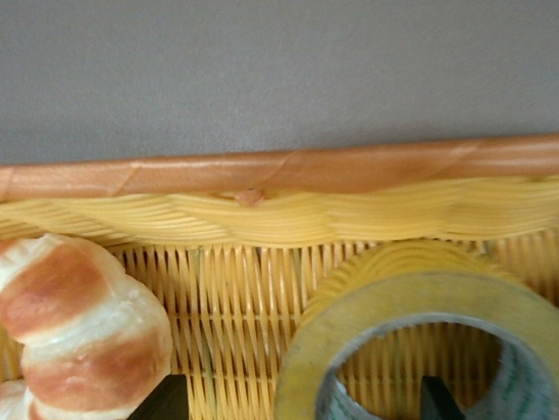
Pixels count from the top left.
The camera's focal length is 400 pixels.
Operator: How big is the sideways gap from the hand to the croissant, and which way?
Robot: Left by 7.6 centimetres.
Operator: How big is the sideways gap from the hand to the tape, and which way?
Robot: Right by 8.8 centimetres.
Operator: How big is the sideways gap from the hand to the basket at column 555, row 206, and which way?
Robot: Right by 8.8 centimetres.
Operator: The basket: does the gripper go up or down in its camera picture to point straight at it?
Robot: Up.
